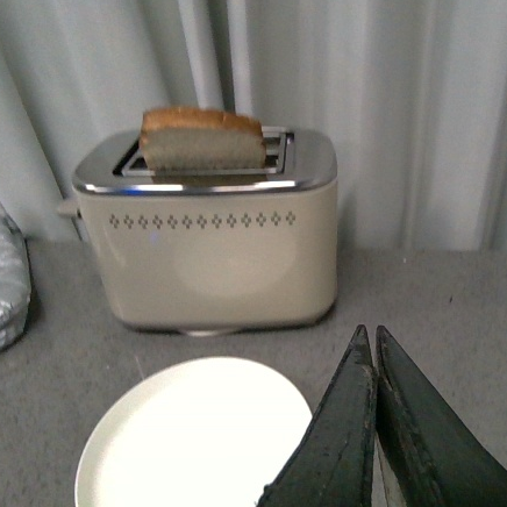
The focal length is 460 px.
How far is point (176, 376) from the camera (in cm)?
43.2
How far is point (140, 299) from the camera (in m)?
0.466
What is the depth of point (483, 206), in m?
0.607
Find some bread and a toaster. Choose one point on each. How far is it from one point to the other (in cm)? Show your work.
Bread: at (181, 137), depth ≈ 36.6 cm
Toaster: at (215, 250), depth ≈ 43.4 cm
Offset in the image plane ≈ 9.3 cm
Depth offset = 43.4 − 36.6 = 6.8 cm
Total distance = √(offset in the image plane² + depth offset²) = √(9.3² + 6.8²) = 11.5 cm
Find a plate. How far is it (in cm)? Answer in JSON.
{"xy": [207, 430], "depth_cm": 39.8}
